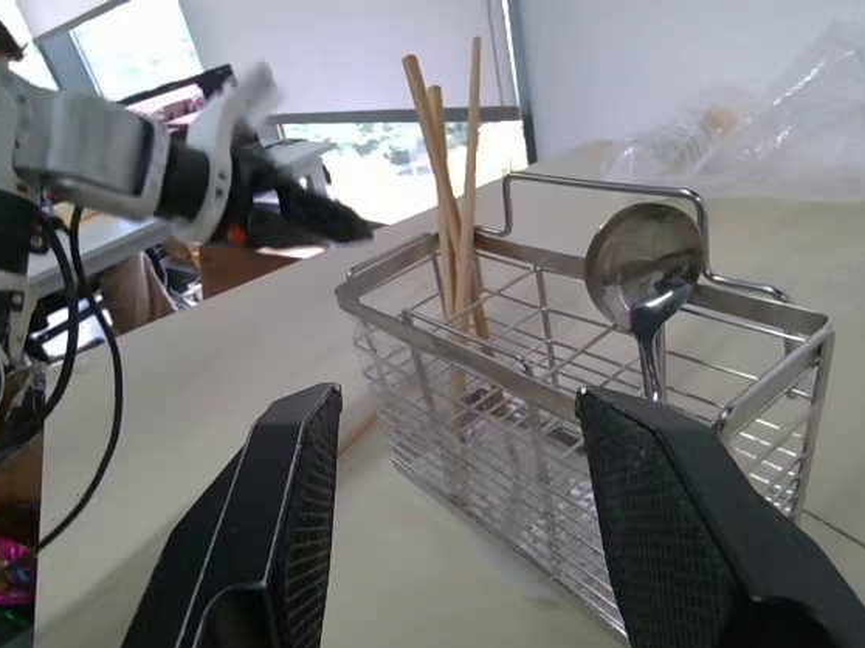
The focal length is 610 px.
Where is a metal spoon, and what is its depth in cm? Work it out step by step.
Position in the image: (644, 272)
Endpoints: (585, 281), (678, 308)
Span in the image = √((678 − 585)² + (308 − 281)²) = 97 px
Actual span ≈ 3.9 cm
Distance = focal length × actual span ÷ span in the image = 610 × 3.9 ÷ 97 = 24.5 cm
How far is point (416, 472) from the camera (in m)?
0.38
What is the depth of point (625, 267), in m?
0.24
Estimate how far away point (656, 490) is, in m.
0.07
